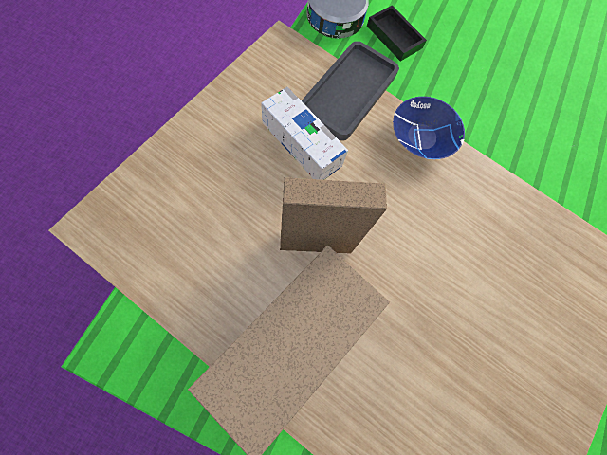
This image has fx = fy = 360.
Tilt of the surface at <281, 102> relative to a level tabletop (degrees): 0
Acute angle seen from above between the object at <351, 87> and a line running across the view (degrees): 55
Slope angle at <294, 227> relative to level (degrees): 90
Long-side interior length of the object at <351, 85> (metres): 0.131
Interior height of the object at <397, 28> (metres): 0.011
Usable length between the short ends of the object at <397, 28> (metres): 0.069
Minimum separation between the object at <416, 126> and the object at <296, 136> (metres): 0.072
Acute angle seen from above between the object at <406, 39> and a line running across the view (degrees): 54
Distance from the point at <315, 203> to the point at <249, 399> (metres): 0.180
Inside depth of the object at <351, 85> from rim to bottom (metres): 0.008
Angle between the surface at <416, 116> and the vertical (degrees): 51
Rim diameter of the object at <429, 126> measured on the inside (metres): 0.089
